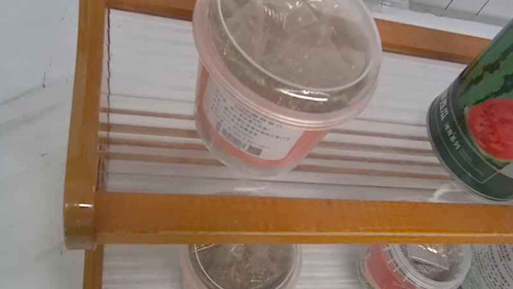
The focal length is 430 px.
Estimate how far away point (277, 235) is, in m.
0.197
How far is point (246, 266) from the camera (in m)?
0.273
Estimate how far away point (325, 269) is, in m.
0.375
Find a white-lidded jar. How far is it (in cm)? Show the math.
Location: (284, 27)
Edge pixels: (199, 65), (380, 60)
Apparent size = sqrt((380 - 199)**2 + (65 - 60)**2) = 181 px
Actual size ~ 7.4 cm
Distance = focal length * actual size / apparent size = 430 * 7.4 / 181 = 17.6 cm
